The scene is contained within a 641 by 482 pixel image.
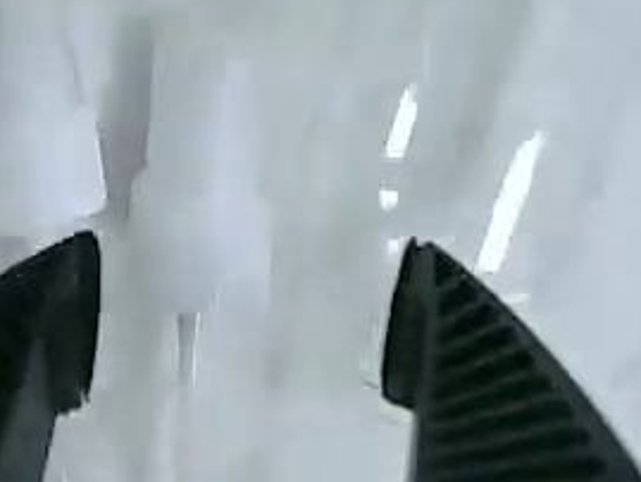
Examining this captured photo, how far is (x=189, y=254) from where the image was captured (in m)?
0.165

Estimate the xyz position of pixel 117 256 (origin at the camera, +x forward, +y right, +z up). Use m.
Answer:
(0.176, -0.033, -0.003)

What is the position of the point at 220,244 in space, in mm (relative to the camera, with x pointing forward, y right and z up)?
(165, -15, -1)

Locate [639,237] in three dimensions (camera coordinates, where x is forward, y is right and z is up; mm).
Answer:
(187, 50, 1)

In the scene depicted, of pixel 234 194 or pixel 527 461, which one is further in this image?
pixel 234 194

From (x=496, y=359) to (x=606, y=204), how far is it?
74mm

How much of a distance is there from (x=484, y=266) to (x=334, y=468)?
0.044 metres

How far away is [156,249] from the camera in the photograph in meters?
0.167

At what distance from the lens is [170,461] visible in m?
0.191

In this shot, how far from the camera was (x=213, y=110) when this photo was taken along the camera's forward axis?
163 mm

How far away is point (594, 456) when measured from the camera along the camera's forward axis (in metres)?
0.104

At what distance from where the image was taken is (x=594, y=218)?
0.184 meters

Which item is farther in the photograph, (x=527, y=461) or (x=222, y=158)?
(x=222, y=158)

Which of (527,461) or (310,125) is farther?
(310,125)

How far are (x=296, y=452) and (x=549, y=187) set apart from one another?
6.2cm

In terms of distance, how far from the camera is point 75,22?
16.1cm

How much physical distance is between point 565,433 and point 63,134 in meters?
0.078

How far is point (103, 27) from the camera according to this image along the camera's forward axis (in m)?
0.162

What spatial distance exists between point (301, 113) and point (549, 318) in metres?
0.055

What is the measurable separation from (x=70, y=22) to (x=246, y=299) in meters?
0.054

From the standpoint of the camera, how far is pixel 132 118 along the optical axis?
0.168m
